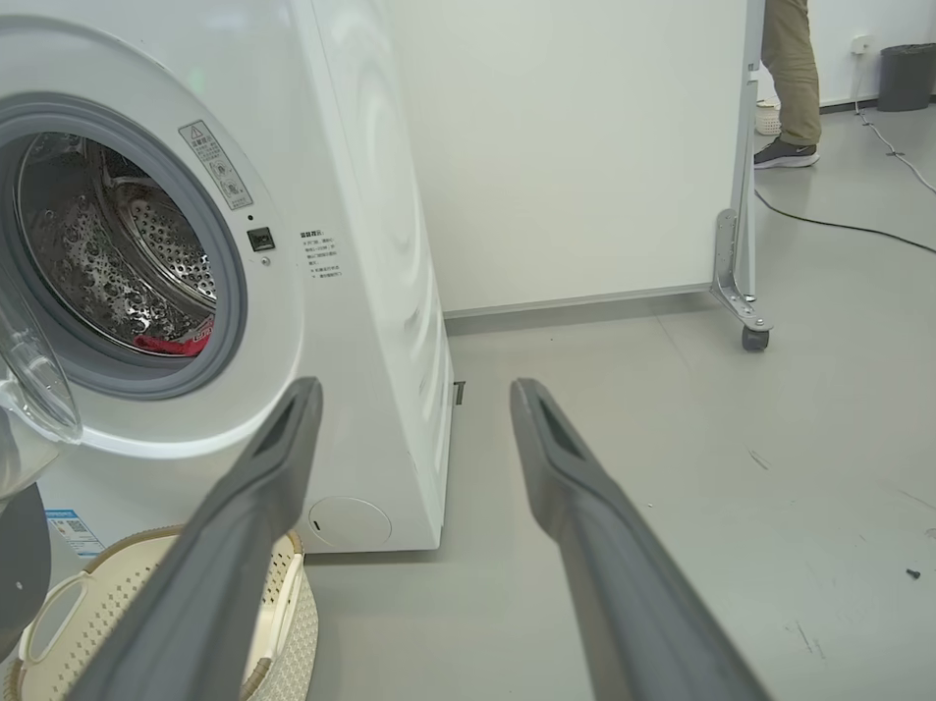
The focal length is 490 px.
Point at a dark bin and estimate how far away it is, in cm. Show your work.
Location: (908, 73)
Edges: (913, 44), (913, 110)
Size in pixels = 110 − 44 = 66 px
Real size ≈ 26.8 cm
Distance from the camera = focal length × real size / size in pixels = 490 × 26.8 / 66 = 199.0 cm
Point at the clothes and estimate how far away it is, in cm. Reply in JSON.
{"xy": [175, 342], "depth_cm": 63.2}
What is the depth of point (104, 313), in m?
0.647
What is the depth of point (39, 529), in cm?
43.4
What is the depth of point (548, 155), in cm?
89.6
